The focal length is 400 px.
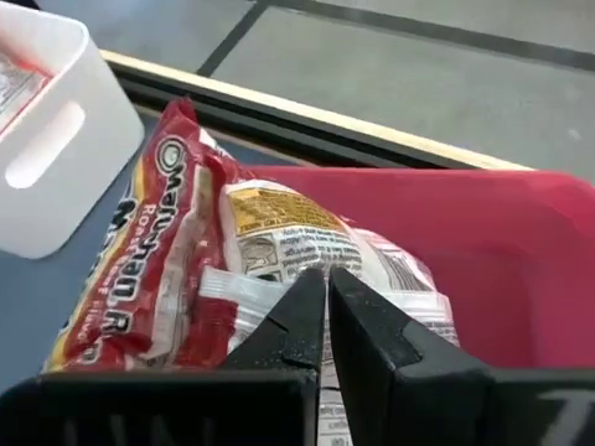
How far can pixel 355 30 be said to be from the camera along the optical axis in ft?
4.88

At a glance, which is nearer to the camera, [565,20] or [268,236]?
[268,236]

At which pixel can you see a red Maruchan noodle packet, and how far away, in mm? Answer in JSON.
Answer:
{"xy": [149, 249], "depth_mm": 134}

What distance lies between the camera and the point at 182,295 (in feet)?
0.42

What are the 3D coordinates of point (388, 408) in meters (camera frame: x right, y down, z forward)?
(0.015, 0.030, 0.064)

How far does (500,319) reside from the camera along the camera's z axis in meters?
0.19

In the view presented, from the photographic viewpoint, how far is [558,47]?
129.7 centimetres

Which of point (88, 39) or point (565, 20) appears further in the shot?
point (565, 20)

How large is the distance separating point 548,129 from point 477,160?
114.7cm

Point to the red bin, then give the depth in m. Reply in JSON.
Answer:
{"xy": [544, 249], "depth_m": 0.172}

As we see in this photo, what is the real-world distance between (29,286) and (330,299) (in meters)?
0.24

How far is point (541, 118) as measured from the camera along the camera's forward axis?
117.9cm

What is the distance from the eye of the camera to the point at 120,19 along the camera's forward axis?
1.82 m

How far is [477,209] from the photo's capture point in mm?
176

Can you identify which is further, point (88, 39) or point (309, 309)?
point (88, 39)

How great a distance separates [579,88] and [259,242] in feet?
4.72

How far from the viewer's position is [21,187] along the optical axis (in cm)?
21.5

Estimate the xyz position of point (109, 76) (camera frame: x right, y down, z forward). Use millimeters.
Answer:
(-113, -89, 240)

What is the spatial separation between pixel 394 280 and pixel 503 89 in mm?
1349
